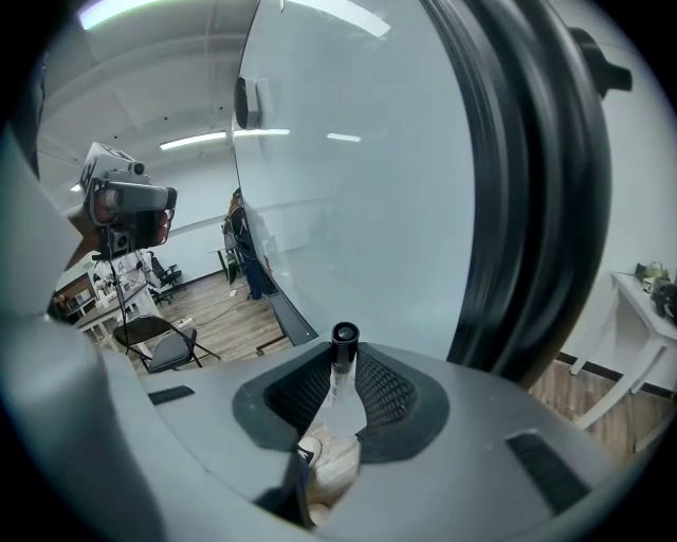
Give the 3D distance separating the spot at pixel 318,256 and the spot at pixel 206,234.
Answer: 443.6 cm
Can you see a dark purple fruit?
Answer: No
